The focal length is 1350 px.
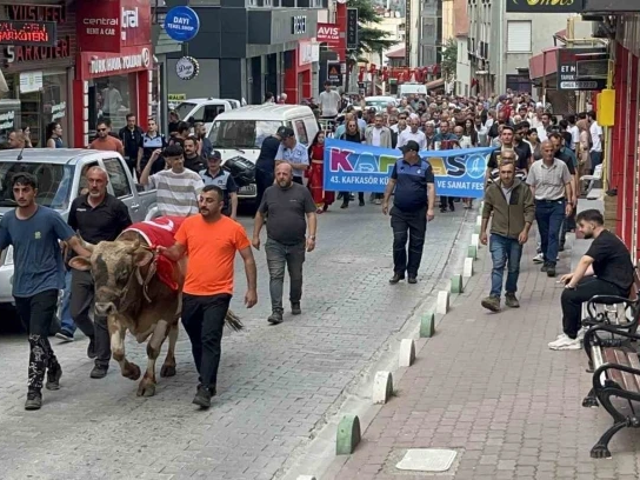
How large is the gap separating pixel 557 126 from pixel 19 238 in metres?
20.2

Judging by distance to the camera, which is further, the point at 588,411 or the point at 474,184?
the point at 474,184

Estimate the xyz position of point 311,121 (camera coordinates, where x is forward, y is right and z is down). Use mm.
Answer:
(28765, -188, -2512)

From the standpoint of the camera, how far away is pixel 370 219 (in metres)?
24.5

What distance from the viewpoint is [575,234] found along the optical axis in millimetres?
20510

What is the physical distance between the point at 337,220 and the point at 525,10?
33.7 feet

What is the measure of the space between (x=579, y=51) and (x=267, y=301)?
11.8 m

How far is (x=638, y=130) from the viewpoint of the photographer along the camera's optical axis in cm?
1490

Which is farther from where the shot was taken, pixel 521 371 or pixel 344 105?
pixel 344 105

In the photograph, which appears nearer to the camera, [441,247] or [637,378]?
[637,378]

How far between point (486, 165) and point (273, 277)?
35.0 ft

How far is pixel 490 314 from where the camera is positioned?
49.3 ft

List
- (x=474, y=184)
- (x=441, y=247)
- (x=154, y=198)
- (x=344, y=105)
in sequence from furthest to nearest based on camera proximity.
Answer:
(x=344, y=105) > (x=474, y=184) > (x=441, y=247) > (x=154, y=198)

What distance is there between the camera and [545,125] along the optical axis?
3162 centimetres

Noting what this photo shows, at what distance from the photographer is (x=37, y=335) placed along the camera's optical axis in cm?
1051

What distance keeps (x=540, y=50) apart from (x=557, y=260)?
54261mm

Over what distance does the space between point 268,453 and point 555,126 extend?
69.3 feet

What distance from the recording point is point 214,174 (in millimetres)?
18658

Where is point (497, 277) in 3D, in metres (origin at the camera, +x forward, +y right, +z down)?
(15.15, 1.98, 0.41)

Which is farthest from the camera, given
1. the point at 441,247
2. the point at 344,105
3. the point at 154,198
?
the point at 344,105

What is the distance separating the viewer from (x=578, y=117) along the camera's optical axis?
105 ft

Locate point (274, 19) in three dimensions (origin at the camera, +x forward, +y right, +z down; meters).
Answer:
(46.46, -1.55, -7.57)

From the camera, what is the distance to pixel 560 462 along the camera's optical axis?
8.72 meters
